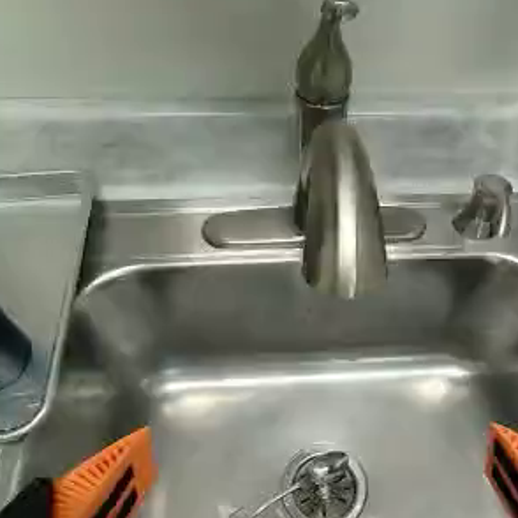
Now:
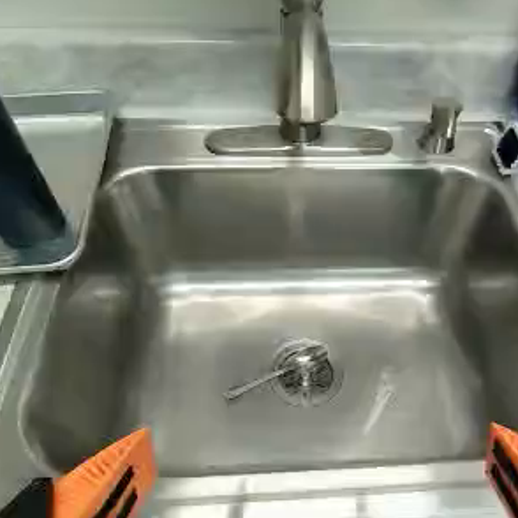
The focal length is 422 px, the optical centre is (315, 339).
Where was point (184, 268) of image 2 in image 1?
[180, 363]
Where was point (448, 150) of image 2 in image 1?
[491, 235]
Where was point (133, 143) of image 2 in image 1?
[116, 233]
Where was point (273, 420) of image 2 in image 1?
out of view
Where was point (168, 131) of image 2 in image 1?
[158, 216]
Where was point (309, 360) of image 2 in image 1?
[327, 471]
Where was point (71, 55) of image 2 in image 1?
[40, 132]
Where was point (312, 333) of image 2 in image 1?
[332, 436]
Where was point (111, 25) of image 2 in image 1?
[86, 96]
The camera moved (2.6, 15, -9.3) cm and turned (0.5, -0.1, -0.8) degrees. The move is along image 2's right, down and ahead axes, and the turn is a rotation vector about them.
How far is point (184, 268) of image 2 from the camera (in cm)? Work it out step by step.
Match in image 1: (180, 363)
Lens distortion: small
Without the rotation = (180, 363) rotated by (-0.5, 0.1, 0.8) degrees = (180, 365)
Disparity in y = 365 - 268 = 97 px
Pixels from centre = 365 - 339 = 26 px
Depth = (focal length * move down - pixels from centre * move ahead) / disparity = (422 * 15 - 26 * (-9.3)) / 97 = (6330 - (-241.8)) / 97 = 6571.8 / 97 = 67.8 cm
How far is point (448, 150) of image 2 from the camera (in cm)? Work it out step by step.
Match in image 1: (491, 235)
Lens distortion: small
Without the rotation = (491, 235) rotated by (-0.5, 0.1, 0.8) degrees = (493, 241)
Disparity in y = 241 - 150 = 91 px
Pixels from centre = 241 - 339 = -98 px
Depth = (focal length * move down - pixels from centre * move ahead) / disparity = (422 * 15 - (-98) * (-9.3)) / 91 = (6330 - 911.4) / 91 = 5418.6 / 91 = 59.5 cm
